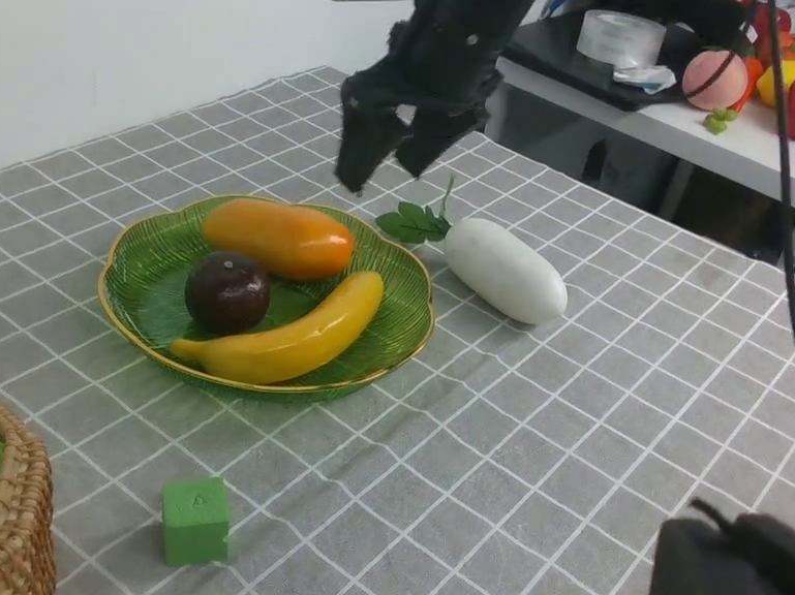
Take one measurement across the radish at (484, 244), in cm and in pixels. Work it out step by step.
Actual size ≈ 5.5 cm
Edge pixels: (460, 279), (498, 224)
Size in the image = √((498 − 460)² + (279 − 224)²) = 67 px
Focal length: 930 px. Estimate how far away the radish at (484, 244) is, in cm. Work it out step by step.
Depth = focal length × actual size / size in the image = 930 × 5.5 / 67 = 76.3 cm
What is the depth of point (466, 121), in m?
0.612
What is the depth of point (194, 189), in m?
0.864
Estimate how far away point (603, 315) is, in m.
0.806
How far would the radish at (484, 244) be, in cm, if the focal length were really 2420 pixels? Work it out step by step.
Depth = focal length × actual size / size in the image = 2420 × 5.5 / 67 = 198.7 cm
